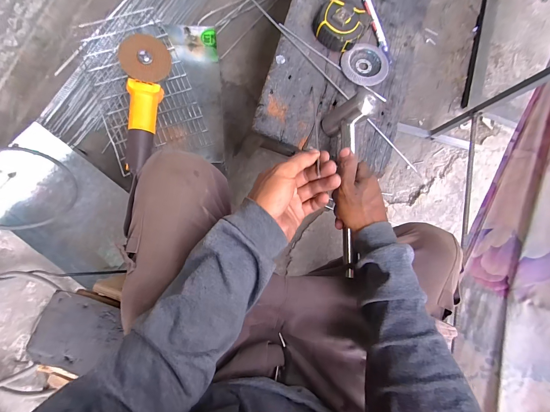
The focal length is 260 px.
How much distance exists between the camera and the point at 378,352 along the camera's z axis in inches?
11.47

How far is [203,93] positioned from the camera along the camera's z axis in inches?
28.77

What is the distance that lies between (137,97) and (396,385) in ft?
2.165

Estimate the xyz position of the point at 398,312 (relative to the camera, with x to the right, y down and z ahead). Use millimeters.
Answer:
(134, 116, 288)

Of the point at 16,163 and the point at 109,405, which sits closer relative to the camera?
the point at 109,405

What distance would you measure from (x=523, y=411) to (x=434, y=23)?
1.180m

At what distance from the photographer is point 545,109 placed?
75.9 cm

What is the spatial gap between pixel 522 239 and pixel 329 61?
2.099ft

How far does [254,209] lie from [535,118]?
3.146 feet

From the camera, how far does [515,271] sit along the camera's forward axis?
2.068 ft

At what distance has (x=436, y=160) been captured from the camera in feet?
3.009

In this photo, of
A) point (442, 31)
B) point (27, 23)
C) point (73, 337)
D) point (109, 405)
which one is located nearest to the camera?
point (109, 405)

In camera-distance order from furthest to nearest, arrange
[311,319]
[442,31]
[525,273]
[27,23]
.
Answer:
[442,31]
[27,23]
[525,273]
[311,319]

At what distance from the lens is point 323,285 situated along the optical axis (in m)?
0.375

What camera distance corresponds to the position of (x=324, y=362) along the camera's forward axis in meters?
0.395

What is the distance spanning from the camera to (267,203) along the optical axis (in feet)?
0.910

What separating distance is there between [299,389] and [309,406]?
0.081 feet

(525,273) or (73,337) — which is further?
(525,273)

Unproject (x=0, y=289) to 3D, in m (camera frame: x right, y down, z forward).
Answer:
(-0.738, 0.226, 0.710)

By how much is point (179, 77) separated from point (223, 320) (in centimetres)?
61.4

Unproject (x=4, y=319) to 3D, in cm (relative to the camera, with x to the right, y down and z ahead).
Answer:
(-71.4, 30.1, 69.8)

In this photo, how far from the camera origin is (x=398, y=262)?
0.977 feet
